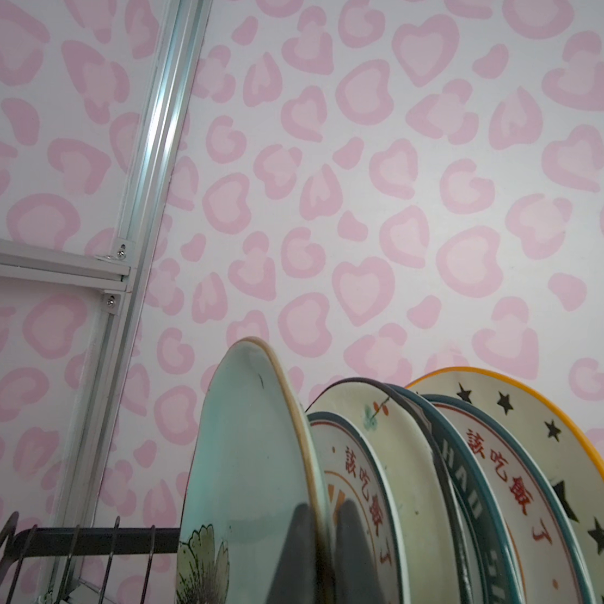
(1) What move do the gripper fingers need, in their own frame, to reach the plate near (222, 552) (m)? Use signs: + is right and down and forward.
Solution: (-0.041, +0.065, +0.035)
